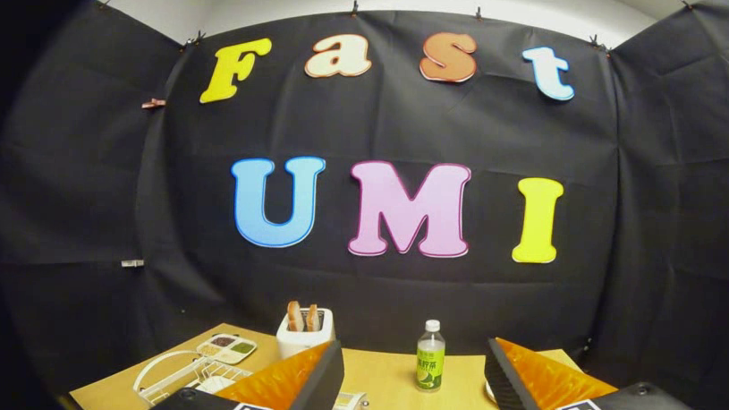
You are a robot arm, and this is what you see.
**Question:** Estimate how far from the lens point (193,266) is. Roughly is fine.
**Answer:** 909 millimeters

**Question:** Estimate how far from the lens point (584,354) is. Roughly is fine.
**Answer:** 723 millimeters

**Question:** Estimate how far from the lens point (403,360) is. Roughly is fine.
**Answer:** 674 millimeters

